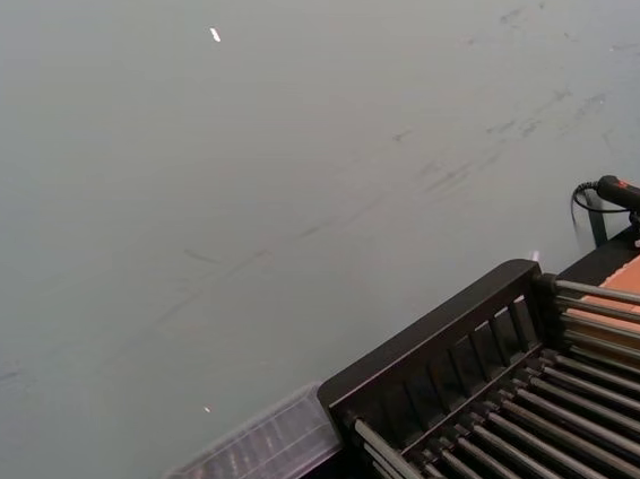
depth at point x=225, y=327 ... 453 millimeters
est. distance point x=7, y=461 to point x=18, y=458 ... 9 millimeters
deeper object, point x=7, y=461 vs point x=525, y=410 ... point x=7, y=461
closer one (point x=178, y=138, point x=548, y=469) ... point x=548, y=469
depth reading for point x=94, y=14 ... 328 millimeters
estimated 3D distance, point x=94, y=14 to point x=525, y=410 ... 453 millimeters
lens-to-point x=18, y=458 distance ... 432 millimeters
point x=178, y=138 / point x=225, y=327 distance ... 189 millimeters
